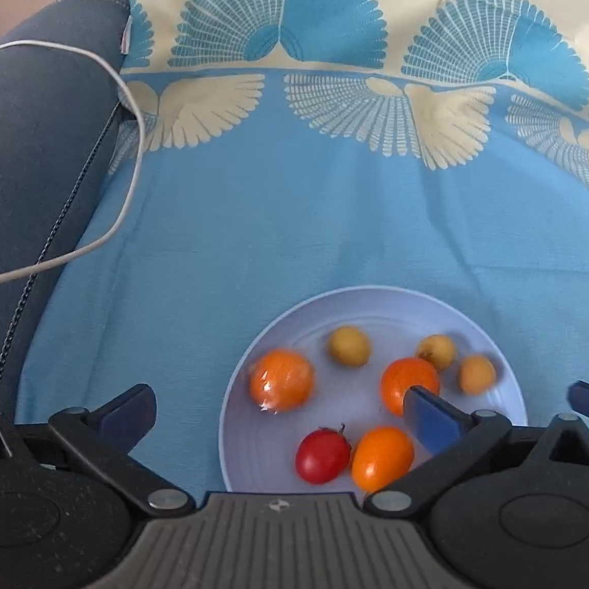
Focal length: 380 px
Question: Distance from camera: which is greater, the plastic-wrapped orange or the pale blue plate?
Answer: the pale blue plate

Question: distance from camera to the yellow fruit, in millimetres?
Answer: ~215 millimeters

Question: What gripper opening do I need for the plastic-wrapped orange, in millimetres?
Answer: ~38 millimeters

Question: Could you estimate how far the patterned cloth is from the camera, in millimetres?
Answer: ~366 millimeters

